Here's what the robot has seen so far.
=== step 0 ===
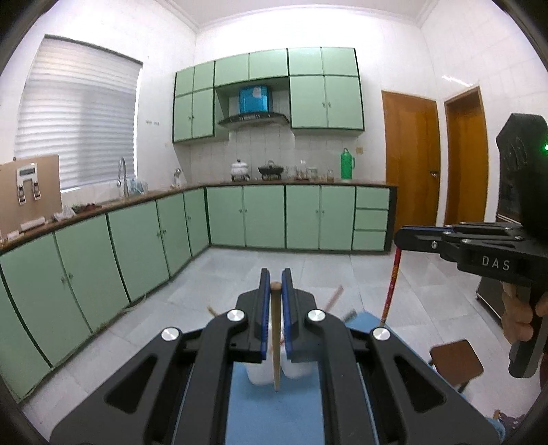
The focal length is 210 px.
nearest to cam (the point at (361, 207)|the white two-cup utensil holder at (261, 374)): white two-cup utensil holder at (261, 374)
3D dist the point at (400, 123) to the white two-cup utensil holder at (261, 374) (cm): 300
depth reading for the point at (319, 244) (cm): 226
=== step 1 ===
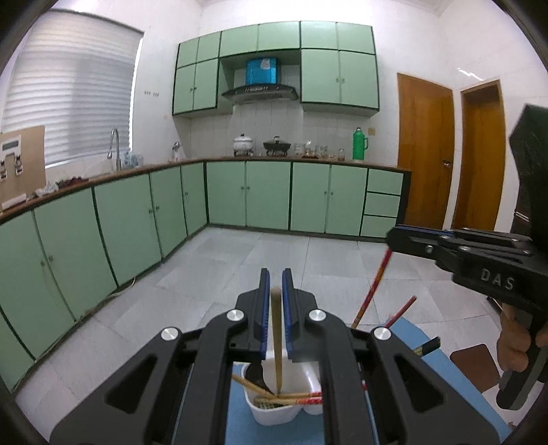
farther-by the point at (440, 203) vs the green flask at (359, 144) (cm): 41
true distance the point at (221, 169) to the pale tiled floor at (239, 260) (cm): 102
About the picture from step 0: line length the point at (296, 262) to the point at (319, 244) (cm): 35
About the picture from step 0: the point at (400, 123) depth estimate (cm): 219
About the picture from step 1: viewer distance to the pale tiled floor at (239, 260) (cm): 170
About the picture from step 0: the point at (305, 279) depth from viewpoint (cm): 177
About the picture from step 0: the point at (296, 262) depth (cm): 211
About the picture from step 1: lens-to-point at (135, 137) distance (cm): 165
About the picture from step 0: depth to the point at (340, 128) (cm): 200
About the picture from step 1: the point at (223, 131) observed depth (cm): 253
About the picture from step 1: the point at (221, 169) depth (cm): 213
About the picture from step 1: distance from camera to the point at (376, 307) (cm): 113
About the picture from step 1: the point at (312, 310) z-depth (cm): 8
